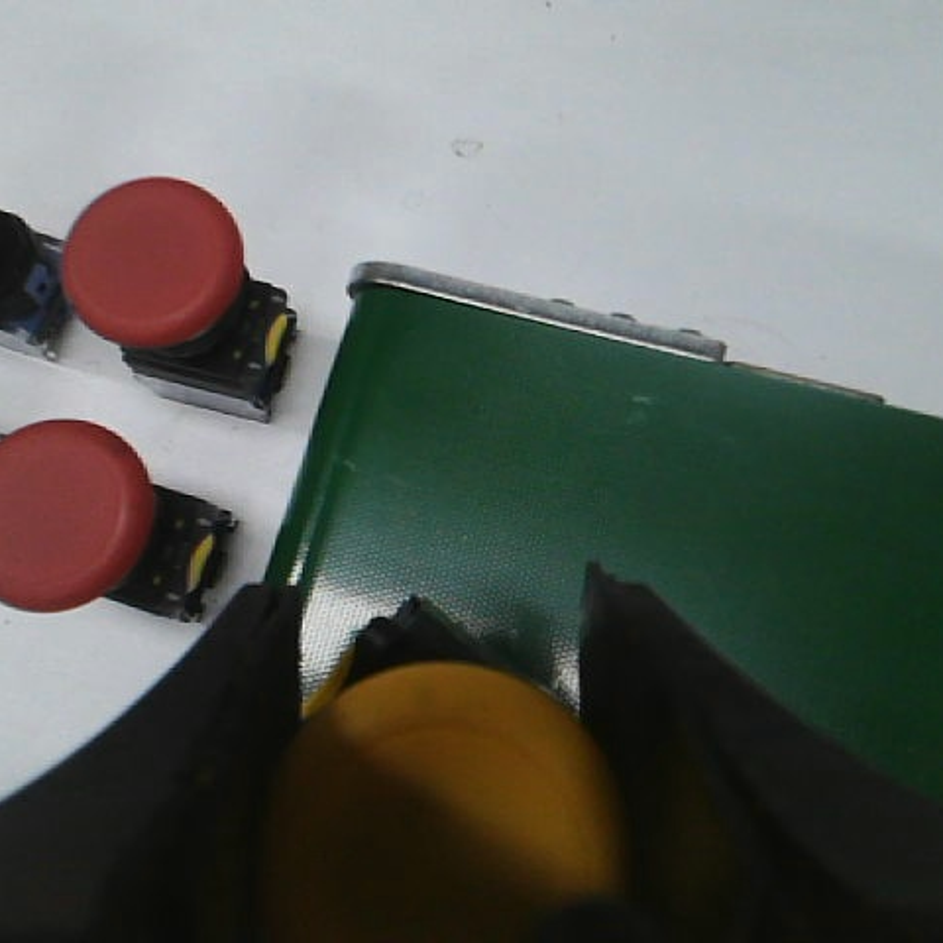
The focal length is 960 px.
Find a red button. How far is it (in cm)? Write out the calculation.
Pixel: (57, 501)
Edge pixels: (14, 435), (96, 598)
Apparent span = √((96 − 14)² + (598 − 435)²) = 182 px
True span ≈ 3.6 cm
Depth = focal length × true span / apparent span = 960 × 3.6 / 182 = 19.0 cm
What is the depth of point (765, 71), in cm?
29.2
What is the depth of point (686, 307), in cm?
27.3
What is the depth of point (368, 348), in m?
0.201
